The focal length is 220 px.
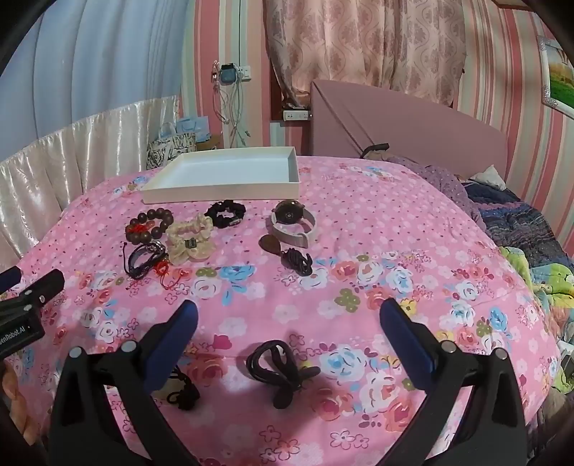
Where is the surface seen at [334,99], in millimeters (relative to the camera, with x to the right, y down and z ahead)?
(263, -763, 1055)

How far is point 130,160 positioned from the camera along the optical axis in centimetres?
65.8

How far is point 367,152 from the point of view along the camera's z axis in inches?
46.41

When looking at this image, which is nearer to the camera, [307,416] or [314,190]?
[307,416]

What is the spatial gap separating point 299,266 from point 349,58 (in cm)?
132.4

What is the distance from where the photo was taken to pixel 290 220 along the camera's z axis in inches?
13.22

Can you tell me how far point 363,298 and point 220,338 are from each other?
0.15 metres

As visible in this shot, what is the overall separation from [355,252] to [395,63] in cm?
140.9

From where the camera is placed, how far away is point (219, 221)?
0.33 m

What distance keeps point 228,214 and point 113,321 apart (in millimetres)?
248

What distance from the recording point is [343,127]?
112.5 centimetres

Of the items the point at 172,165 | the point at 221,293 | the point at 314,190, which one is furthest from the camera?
the point at 172,165

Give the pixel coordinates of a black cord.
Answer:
(283, 251)

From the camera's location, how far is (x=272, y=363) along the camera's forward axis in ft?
0.56

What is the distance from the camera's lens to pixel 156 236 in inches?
12.01

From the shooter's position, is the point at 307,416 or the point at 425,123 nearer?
the point at 307,416

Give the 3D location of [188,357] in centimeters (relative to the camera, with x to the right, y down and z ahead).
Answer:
(-9.0, 11.2, 16.5)

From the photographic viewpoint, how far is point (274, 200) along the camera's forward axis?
401mm
